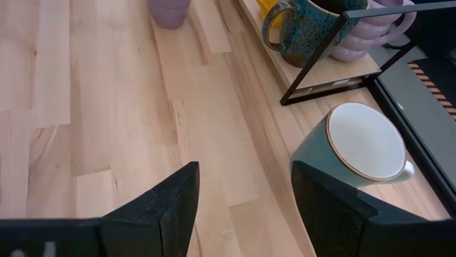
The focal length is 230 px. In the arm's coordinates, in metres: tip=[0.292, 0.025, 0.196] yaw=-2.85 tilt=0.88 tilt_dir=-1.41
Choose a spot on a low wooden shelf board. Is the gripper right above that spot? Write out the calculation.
Low wooden shelf board: pixel (333, 74)
Going straight down, the gripper lands at: (207, 224)
Error right in the image ≈ 0.201 m
Error up in the image ≈ 0.240 m
Image right, in the arm's axes = (cos(yaw), sin(yaw)) = (cos(-2.85), sin(-2.85)) = (-0.958, -0.287)
Image up, in the arm's axes = (-sin(yaw), cos(yaw)) = (0.287, -0.958)
Move = error right * image right + error up * image up = 0.201 * (-0.958, -0.287) + 0.240 * (0.287, -0.958) = (-0.124, -0.288) m
New position = tip + move = (0.292, 0.025) + (-0.124, -0.288) = (0.168, -0.263) m
Distance to move = sqrt((-0.124)^2 + (-0.288)^2) = 0.314 m
Lined up (within 0.02 m)? 0.314 >= 0.02, so no
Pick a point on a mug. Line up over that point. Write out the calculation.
Mug: pixel (352, 146)
Going straight down, the gripper lands at: (207, 224)
Error right in the image ≈ 0.143 m
Error up in the image ≈ 0.069 m
Image right, in the arm's axes = (cos(yaw), sin(yaw)) = (cos(-2.85), sin(-2.85)) = (-0.958, -0.287)
Image up, in the arm's axes = (-sin(yaw), cos(yaw)) = (0.287, -0.958)
Move = error right * image right + error up * image up = 0.143 * (-0.958, -0.287) + 0.069 * (0.287, -0.958) = (-0.117, -0.107) m
New position = tip + move = (0.292, 0.025) + (-0.117, -0.107) = (0.175, -0.082) m
Distance to move = sqrt((-0.117)^2 + (-0.107)^2) = 0.159 m
Already lined up (within 0.02 m)? 0.159 >= 0.02, so no
